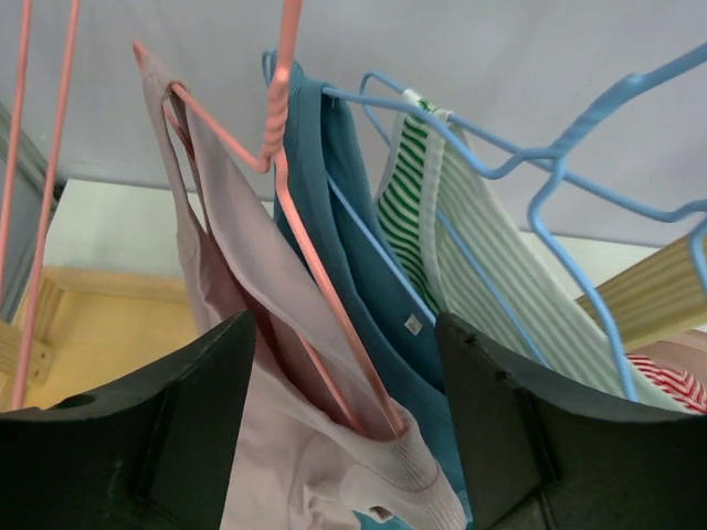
nearer to lens (the surface at (581, 337) / the surface at (635, 353)): the surface at (581, 337)
nearer the camera, the surface at (426, 425) or the surface at (376, 422): the surface at (376, 422)
depth of the surface at (189, 128): 22.5 cm
true distance the surface at (581, 337) to the surface at (272, 279): 17.0 cm
farthest of the surface at (272, 279) and the surface at (404, 438): the surface at (272, 279)
point-to-point distance the surface at (404, 438)–the surface at (635, 353): 58.4 cm
